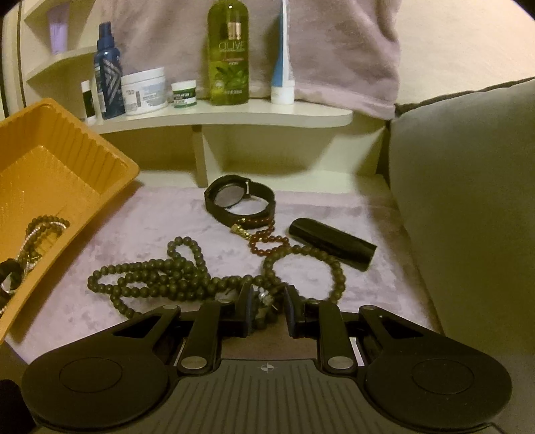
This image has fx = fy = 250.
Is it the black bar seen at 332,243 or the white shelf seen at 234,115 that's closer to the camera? The black bar
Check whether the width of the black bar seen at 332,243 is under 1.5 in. Yes
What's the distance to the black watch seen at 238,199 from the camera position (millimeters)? 264 mm
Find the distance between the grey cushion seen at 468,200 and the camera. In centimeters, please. 13.2 cm
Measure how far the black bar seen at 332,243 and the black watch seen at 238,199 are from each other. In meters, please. 0.112 m
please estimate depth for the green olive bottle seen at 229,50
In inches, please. 8.8 in
